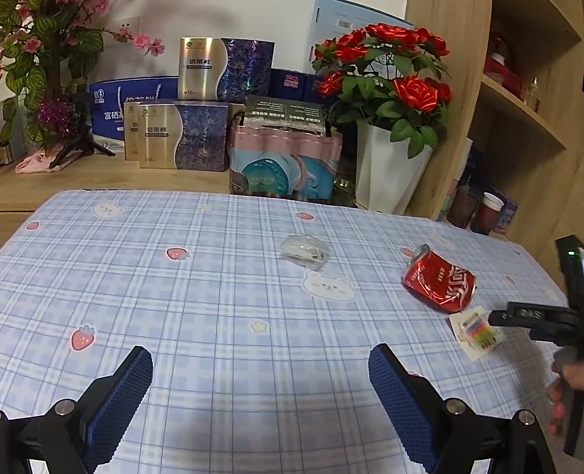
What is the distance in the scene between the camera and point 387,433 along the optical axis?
0.192 m

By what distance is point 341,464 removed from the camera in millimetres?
165

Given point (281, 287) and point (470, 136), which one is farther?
point (470, 136)

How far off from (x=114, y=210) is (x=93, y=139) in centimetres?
46.7

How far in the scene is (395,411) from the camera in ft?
0.267

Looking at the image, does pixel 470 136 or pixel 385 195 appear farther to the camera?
pixel 470 136

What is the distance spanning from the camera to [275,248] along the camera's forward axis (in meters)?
0.385

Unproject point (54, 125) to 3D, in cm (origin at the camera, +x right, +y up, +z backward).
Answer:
(-64.7, 34.1, -56.2)

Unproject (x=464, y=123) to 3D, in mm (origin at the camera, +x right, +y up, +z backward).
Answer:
(351, 235, -475)

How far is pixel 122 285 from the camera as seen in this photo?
0.272 metres

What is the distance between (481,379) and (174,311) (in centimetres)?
35.1

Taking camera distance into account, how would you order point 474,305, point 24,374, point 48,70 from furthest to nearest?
1. point 48,70
2. point 474,305
3. point 24,374

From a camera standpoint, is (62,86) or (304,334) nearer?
(304,334)

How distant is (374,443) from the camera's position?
0.600ft

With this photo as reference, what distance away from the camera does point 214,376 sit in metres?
0.212

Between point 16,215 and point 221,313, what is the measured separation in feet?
1.955

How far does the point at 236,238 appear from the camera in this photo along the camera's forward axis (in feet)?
1.272

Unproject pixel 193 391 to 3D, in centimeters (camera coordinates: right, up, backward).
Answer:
(-7.6, -12.1, -19.5)

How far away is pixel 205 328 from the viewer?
252mm

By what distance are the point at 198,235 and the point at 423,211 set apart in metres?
0.496

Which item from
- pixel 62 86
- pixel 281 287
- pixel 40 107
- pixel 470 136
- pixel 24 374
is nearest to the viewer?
pixel 24 374

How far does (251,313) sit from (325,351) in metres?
0.083

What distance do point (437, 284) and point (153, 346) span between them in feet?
1.088
